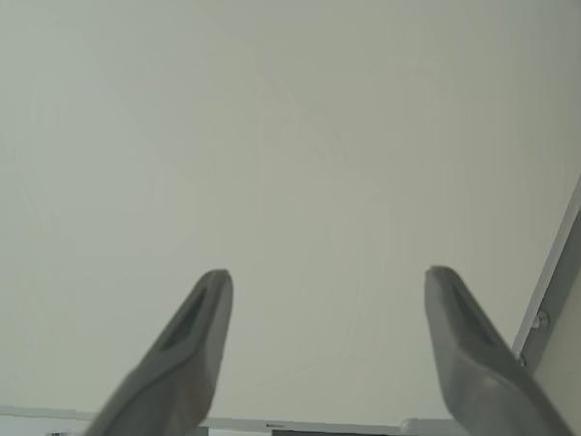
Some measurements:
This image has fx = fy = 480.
1. How far into the scene is pixel 276,213, counting from the camera?
725 mm
2. How far away from the viewer does pixel 576,64 sit?
635 mm
3. Looking at this photo, what's the depth of pixel 397,251?
752 mm
4. Is pixel 90,65 more remote from the camera than pixel 110,272? Answer yes or no.
No
5. What's the distance from my viewpoint to pixel 570,211?
723 mm
6. Checking: how far is pixel 48,313 from my camera right now?
796 mm
7. Measure how far pixel 90,65 and pixel 276,213 are from each other.
314 mm
8. How far is pixel 576,64 from pixel 110,272?
748 mm
